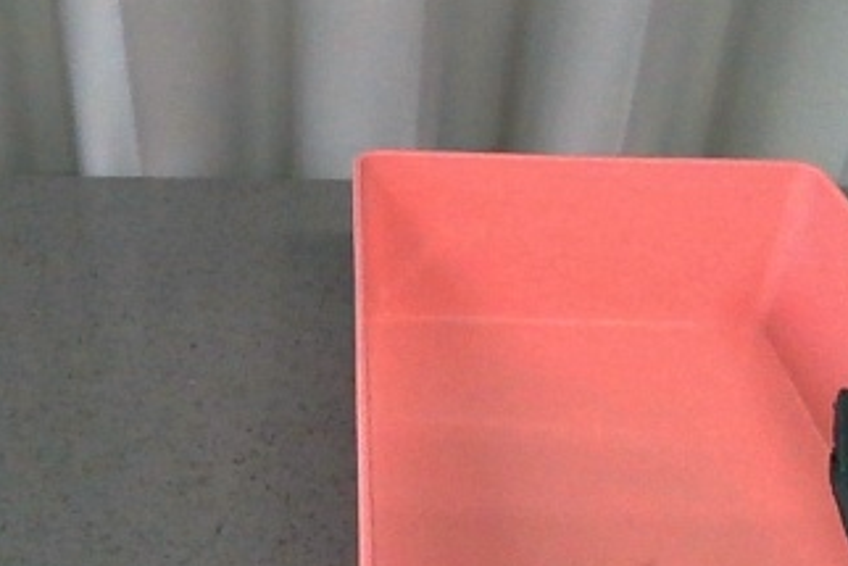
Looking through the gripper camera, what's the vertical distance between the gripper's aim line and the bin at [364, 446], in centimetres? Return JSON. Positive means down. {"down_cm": 19.8}
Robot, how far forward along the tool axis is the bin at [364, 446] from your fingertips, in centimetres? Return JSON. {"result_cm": 19.4}
